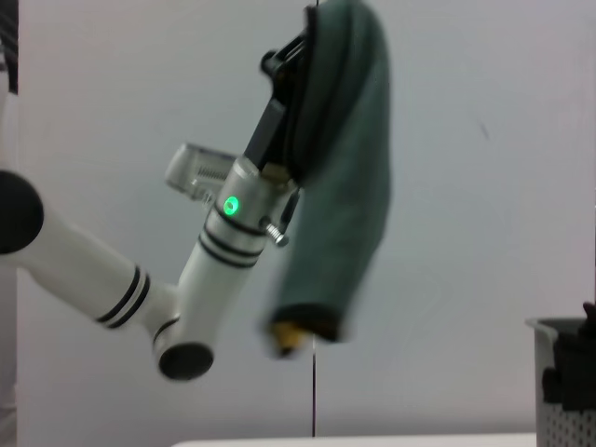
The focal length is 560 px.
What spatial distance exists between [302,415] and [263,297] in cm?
18.3

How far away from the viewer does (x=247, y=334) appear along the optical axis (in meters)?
0.81

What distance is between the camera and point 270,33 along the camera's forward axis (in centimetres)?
76.1

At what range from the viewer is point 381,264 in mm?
810

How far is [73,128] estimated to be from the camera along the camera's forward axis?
767mm

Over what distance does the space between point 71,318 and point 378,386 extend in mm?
446

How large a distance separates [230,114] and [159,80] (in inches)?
4.08

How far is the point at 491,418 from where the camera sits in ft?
2.78

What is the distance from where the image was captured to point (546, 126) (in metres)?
0.79

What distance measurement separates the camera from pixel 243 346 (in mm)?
806

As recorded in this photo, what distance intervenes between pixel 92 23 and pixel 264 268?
1.317ft

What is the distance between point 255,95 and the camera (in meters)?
0.77

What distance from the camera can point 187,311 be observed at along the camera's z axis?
48.5 centimetres

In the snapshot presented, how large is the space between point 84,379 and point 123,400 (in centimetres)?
6.1

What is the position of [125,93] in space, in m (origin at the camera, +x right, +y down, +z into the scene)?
(-0.241, -0.177, 0.766)

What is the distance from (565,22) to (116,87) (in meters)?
0.61

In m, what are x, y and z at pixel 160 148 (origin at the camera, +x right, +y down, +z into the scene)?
(-0.196, -0.105, 0.773)

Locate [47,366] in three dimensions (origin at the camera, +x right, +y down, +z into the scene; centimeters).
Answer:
(-35.2, 19.4, 78.2)
